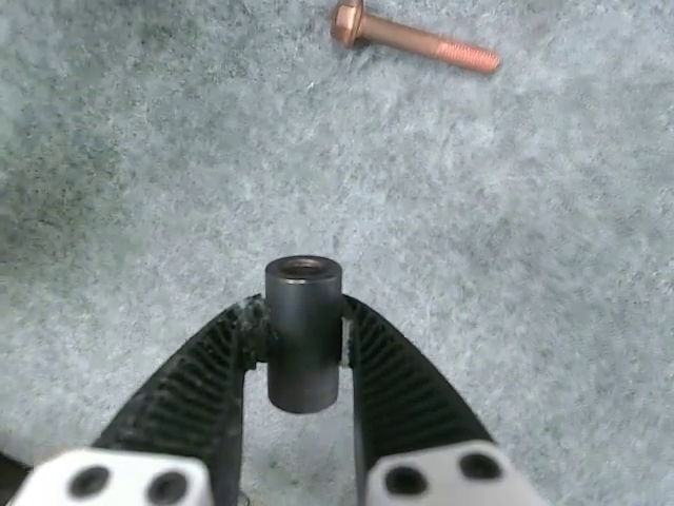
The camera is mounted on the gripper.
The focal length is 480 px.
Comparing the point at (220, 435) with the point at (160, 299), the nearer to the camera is the point at (220, 435).
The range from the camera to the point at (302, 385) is 12.4 centimeters.
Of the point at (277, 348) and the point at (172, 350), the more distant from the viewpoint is the point at (172, 350).
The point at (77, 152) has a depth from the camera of 21.0 centimeters.
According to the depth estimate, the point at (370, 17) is 19.6 centimeters from the camera.
